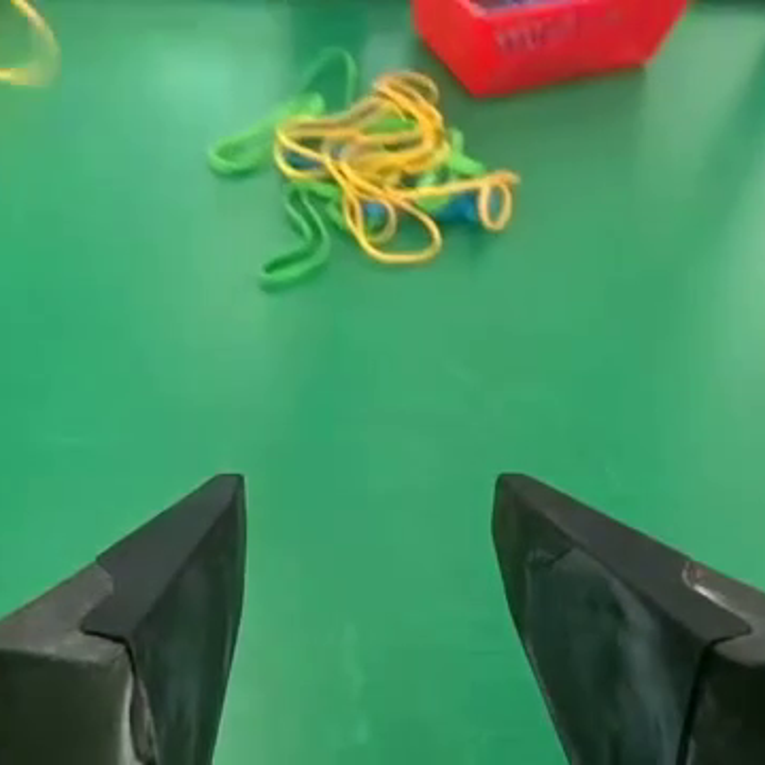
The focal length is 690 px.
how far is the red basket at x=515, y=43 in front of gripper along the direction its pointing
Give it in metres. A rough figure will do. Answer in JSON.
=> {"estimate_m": 0.33}
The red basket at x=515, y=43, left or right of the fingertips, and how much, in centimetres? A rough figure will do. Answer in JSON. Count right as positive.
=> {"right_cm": 11}
